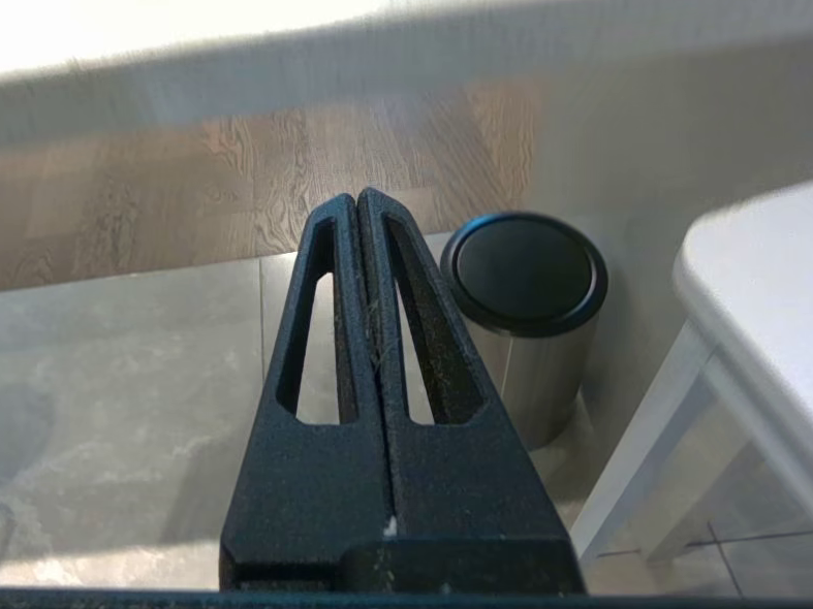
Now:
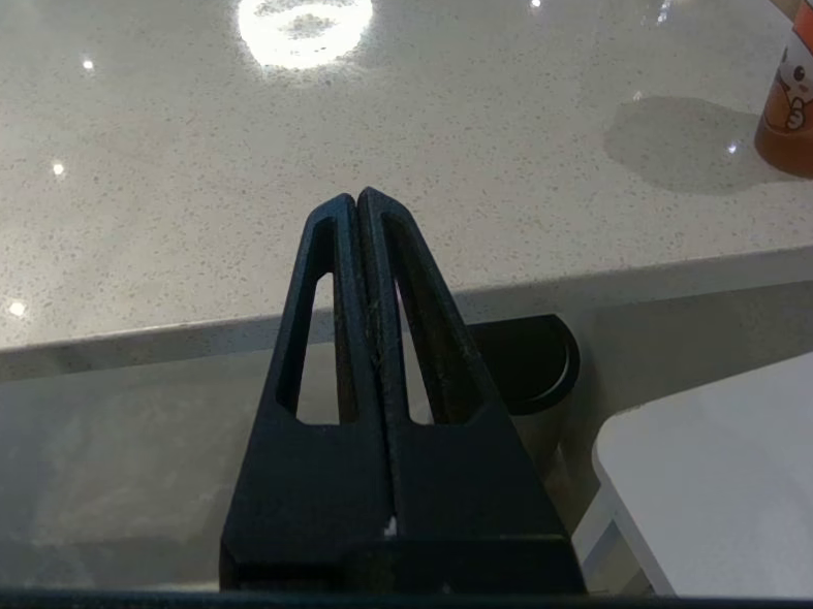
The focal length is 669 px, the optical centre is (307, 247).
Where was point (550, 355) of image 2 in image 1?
[569, 274]
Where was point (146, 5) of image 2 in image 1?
out of view
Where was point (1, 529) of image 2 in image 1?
out of view
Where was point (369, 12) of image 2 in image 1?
out of view
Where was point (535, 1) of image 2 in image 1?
out of view
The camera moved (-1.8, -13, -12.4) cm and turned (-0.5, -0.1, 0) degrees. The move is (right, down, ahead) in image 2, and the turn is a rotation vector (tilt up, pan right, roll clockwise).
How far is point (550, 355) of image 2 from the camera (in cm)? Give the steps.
Same point in image 1: (569, 274)
Lens distortion: small
Corrected for the turn = (569, 274) rotated by (0.5, 0.1, 0) degrees = (570, 268)
Parallax in y = 268 - 355 = -87 px
Pixels from centre = 268 - 247 = 21 px
Depth = (focal length * move down - pixels from centre * move ahead) / parallax = (669 * (-13) - 21 * (-12.4)) / (-87) = (-8697 - (-260.4)) / (-87) = -8436.6 / (-87) = 97.0 cm
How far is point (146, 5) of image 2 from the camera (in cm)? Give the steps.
Same point in image 1: out of view, so can't triangulate
Estimated depth ≈ 69.0 cm
